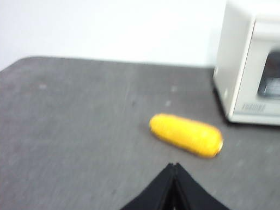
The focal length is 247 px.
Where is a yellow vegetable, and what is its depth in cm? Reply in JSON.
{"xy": [186, 134], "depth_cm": 39.2}
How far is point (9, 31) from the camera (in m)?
0.681
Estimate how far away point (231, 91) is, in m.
0.445
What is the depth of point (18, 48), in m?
0.707
